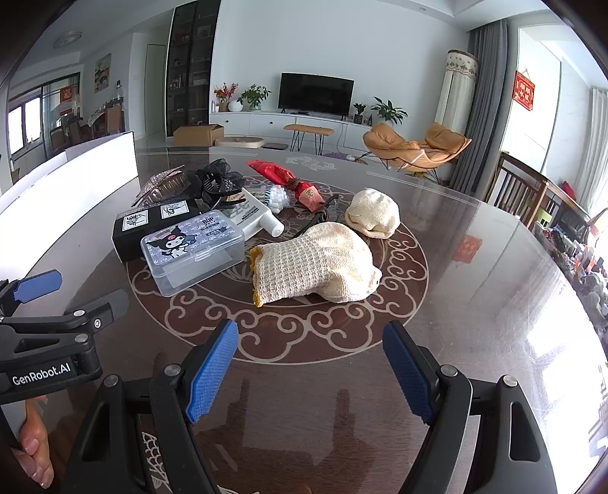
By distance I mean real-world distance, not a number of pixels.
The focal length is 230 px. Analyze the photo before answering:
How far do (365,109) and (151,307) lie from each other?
9.872ft

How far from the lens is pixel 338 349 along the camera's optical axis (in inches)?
6.45

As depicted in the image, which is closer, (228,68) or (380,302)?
(380,302)

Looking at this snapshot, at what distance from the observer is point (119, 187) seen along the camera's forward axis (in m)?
0.336

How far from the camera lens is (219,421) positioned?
11.0 cm

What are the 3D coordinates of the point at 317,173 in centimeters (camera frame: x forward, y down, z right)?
(44.5, -17.5, 1.7)

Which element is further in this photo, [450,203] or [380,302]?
[450,203]

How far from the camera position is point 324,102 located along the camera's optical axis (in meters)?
2.378

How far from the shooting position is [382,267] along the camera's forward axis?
0.243 meters

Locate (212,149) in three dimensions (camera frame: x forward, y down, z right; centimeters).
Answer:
(53.2, -29.4, -25.3)

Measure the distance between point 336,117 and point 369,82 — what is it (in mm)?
648

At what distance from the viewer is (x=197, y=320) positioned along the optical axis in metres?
0.165

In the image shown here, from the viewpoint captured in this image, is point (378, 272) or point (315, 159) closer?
point (378, 272)

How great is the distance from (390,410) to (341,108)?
118.75 inches

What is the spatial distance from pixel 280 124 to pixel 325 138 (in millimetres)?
583

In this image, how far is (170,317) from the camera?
16.2cm

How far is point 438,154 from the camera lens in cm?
163.9

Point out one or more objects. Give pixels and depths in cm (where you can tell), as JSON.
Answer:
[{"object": "orange lounge chair", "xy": [414, 148], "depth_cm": 146.1}, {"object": "black bow clip", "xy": [220, 181], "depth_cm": 24.3}, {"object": "table", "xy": [475, 304], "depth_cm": 21.4}, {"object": "black box", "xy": [152, 224], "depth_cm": 19.7}, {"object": "cartoon label", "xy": [194, 249], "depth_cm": 17.7}, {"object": "white container", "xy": [65, 190]}]
